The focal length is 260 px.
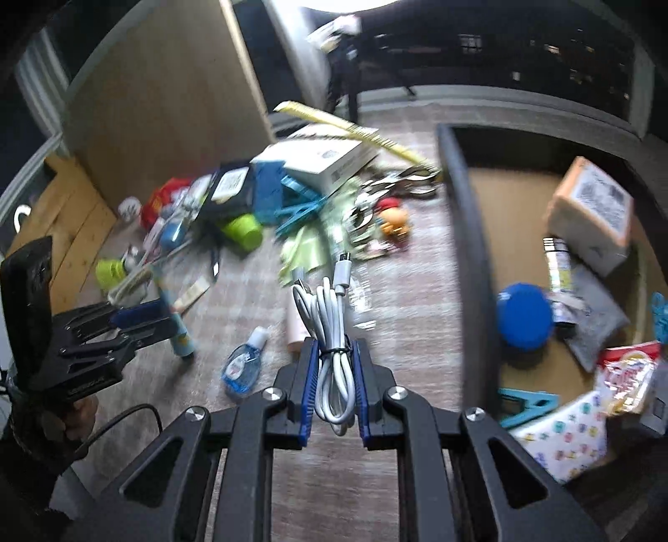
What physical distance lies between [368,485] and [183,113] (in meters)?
0.565

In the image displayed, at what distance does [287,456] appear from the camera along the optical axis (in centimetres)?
15.2

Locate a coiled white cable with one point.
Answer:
(331, 334)

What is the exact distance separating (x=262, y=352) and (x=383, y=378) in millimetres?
140

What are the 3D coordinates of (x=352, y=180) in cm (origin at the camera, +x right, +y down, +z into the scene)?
(2.0, -11.1, 28.3)

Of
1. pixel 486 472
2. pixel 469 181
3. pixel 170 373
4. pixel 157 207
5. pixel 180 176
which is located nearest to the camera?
pixel 486 472

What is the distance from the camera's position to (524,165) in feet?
0.740

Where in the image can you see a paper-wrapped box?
(593, 213)

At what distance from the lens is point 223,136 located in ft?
1.216

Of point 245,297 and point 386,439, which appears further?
point 245,297

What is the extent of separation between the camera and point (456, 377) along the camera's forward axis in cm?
15.4

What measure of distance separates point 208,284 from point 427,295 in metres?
0.228

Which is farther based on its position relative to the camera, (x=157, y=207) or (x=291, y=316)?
(x=157, y=207)

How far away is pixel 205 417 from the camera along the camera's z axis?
0.206 ft

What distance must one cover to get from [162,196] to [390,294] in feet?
1.376

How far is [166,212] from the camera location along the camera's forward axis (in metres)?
0.328

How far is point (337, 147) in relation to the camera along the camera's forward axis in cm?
27.1

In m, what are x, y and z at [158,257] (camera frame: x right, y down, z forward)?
(-0.267, -0.028, 0.320)

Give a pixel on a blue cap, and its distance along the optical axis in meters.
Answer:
(524,315), 0.140 meters

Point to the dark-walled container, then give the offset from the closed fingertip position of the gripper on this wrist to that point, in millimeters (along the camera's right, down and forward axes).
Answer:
(472, 267), offset (85, -43, 16)

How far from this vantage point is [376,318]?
0.195m
